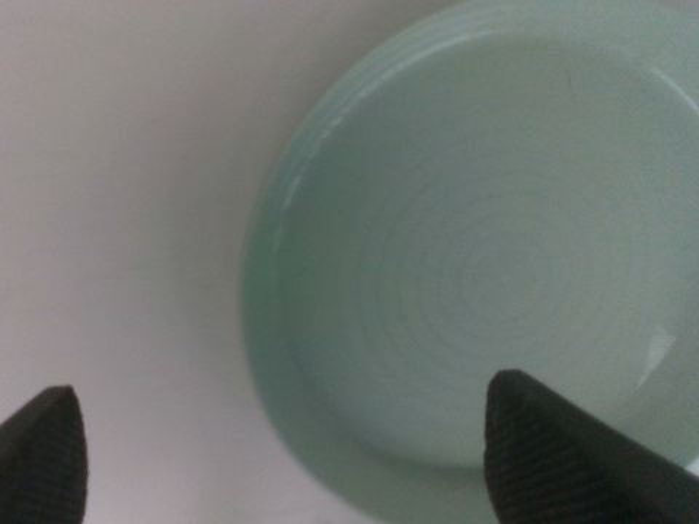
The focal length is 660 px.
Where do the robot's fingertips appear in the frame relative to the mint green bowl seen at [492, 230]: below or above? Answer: Below.
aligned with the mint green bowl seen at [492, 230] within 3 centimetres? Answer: No.
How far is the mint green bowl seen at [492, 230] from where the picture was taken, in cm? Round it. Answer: 22 centimetres.
